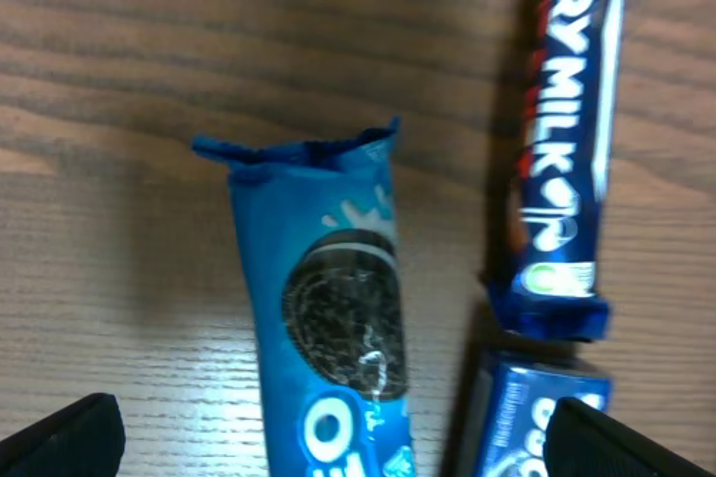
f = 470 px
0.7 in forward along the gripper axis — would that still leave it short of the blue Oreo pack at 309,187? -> yes
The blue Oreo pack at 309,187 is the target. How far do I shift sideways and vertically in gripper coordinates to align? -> left: 0.2 in / up: 1.5 in
